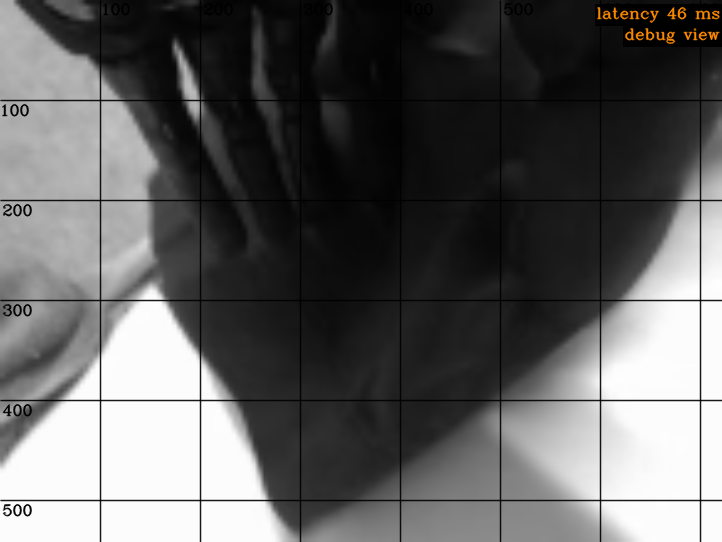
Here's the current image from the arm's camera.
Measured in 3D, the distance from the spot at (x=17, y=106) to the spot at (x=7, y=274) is 13.9 inches.
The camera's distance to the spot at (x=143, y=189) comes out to 24.9 inches.
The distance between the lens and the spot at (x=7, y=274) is 12.6 inches.
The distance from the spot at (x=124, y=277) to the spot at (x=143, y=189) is 11.8 inches.
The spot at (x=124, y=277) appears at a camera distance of 15.0 inches.
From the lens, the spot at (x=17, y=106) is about 21.5 inches away.
